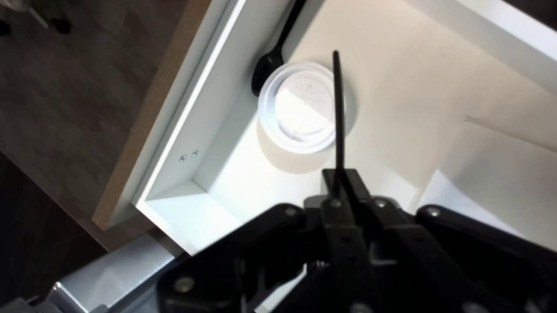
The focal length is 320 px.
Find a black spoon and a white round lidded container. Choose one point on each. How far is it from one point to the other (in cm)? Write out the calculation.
Black spoon: at (269, 67), depth ≈ 33.4 cm
White round lidded container: at (301, 106), depth ≈ 33.4 cm
Gap in the image plane ≈ 5.3 cm
Depth gap = 33.4 - 33.4 = 0.0 cm
Straight-line distance = sqrt(gap in the image plane^2 + depth gap^2) = sqrt(5.3^2 + 0.0^2) = 5.3 cm
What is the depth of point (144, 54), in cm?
129.9
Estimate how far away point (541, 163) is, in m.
0.264
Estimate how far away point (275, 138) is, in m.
0.340
